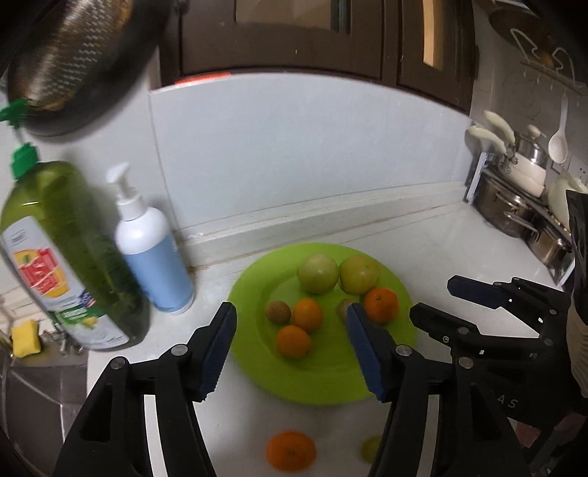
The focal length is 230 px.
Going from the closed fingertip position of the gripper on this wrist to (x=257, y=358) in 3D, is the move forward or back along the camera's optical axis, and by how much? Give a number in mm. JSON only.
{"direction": "forward", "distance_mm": 72}

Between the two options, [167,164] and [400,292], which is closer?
[167,164]

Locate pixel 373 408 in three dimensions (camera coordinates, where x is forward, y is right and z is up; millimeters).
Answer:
(171, 81, -158)

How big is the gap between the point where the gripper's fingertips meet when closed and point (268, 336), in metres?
0.12

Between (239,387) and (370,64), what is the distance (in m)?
0.51

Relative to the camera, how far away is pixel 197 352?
76 millimetres

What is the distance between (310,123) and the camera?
26.4 centimetres

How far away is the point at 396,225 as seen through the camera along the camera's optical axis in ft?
1.35

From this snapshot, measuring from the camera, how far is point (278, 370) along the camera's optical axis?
0.643 feet

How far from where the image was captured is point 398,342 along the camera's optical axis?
21.3cm

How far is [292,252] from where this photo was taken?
0.32 metres

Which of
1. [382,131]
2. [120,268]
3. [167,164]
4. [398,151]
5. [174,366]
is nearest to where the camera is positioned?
[174,366]

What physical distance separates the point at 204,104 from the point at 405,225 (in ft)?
1.32

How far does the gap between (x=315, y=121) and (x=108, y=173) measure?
0.817 ft

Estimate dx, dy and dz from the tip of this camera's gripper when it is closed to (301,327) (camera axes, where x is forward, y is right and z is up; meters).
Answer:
(0.096, 0.011, -0.047)

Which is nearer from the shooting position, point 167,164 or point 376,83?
point 167,164

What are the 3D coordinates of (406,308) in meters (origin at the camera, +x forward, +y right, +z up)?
(0.243, 0.140, -0.072)

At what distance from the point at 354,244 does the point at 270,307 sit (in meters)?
0.19

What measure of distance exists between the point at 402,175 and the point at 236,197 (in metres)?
0.32

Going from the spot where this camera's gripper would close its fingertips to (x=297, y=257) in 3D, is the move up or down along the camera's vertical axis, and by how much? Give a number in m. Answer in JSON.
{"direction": "up", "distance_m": 0.024}

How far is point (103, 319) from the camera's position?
0.16 meters

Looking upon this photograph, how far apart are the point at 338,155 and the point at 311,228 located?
12.3 cm

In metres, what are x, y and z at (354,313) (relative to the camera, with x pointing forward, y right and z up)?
(0.106, 0.032, -0.032)

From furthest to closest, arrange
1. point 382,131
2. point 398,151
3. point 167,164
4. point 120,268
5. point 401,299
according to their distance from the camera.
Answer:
point 398,151 → point 382,131 → point 401,299 → point 167,164 → point 120,268

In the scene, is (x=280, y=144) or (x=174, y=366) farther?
(x=280, y=144)

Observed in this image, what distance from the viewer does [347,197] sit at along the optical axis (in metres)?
0.37

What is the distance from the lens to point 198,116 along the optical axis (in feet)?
0.68
